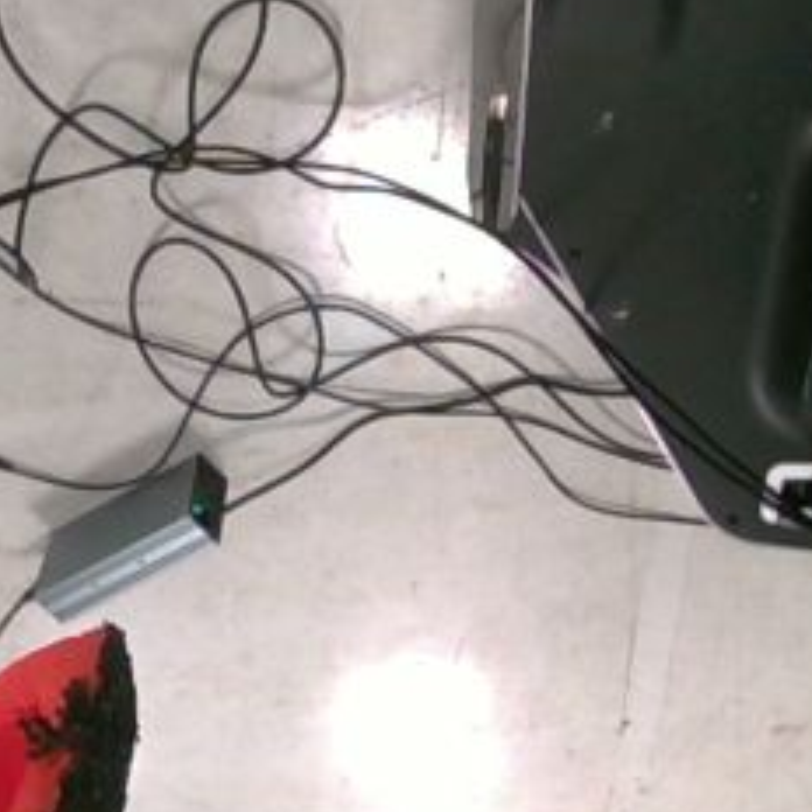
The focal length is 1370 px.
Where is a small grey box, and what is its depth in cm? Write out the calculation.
Position in the image: (127, 540)
Edges: (32, 591), (225, 485)
Span in the image = √((225 - 32)² + (591 - 485)²) = 220 px
Physical span ≈ 22.6 cm
Distance = focal length · physical span / span in the image = 1370 · 22.6 / 220 = 140.7 cm
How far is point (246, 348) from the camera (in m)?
1.325
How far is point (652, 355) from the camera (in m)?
0.959
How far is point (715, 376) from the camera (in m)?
0.965
